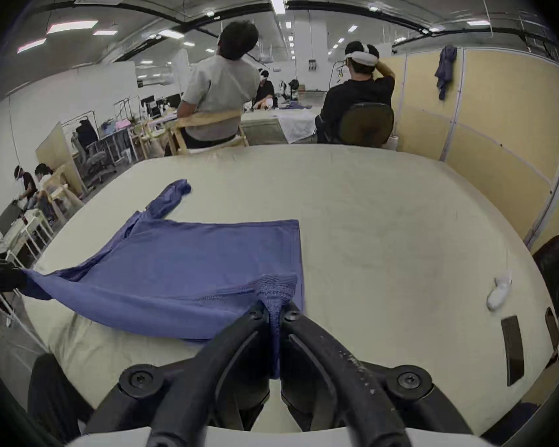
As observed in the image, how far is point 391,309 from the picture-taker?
9.84 inches

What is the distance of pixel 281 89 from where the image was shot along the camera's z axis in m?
5.18

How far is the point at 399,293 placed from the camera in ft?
0.88

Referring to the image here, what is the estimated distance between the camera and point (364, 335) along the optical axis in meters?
0.23

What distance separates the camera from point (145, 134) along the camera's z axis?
2.56 meters

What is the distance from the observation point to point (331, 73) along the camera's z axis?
15.068ft

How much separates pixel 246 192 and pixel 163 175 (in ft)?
1.63

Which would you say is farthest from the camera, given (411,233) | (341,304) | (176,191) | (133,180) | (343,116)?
(343,116)

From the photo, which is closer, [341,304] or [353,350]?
[353,350]

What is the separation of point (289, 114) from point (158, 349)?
2.13 meters

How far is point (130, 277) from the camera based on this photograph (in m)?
0.30

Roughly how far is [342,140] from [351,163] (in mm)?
661

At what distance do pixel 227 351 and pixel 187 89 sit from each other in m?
1.14

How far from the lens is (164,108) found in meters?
4.54

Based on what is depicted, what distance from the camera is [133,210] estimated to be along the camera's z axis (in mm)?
535

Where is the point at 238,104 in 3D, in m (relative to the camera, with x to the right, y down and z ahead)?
(-0.266, -0.768, 1.035)

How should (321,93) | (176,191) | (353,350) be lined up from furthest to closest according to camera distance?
(321,93) → (176,191) → (353,350)

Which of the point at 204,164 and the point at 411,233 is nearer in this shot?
the point at 411,233

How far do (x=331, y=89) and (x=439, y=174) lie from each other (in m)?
0.83

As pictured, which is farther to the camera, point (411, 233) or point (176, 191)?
point (176, 191)

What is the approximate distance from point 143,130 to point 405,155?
380.6 cm

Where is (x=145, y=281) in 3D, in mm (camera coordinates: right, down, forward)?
(-262, 114, 295)

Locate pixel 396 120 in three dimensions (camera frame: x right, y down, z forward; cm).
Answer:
(143.2, -125.2, 177.9)
